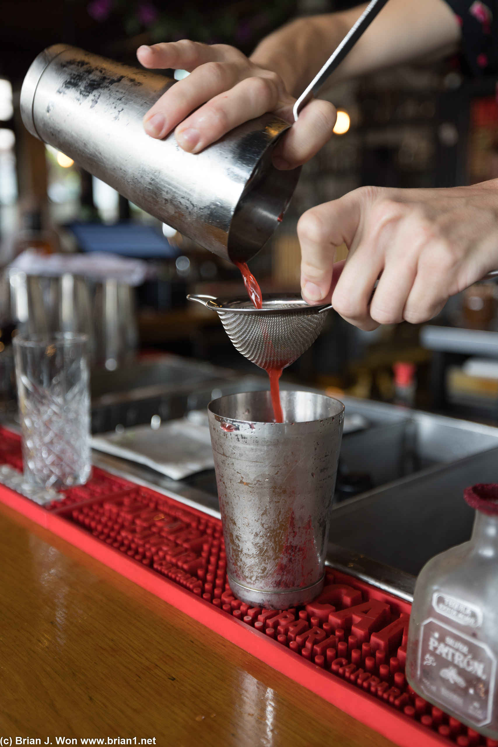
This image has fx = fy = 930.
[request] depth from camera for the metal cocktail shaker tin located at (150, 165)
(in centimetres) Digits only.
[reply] 56.6
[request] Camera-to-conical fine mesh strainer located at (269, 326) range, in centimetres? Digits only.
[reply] 56.5
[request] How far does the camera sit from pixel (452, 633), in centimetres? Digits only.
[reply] 43.6
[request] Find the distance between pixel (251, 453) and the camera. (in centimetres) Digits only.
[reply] 49.8
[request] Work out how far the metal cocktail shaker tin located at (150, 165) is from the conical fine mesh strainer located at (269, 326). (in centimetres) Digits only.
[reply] 12.1
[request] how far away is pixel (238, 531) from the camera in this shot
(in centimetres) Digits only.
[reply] 51.8
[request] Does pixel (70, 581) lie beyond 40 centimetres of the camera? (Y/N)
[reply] Y
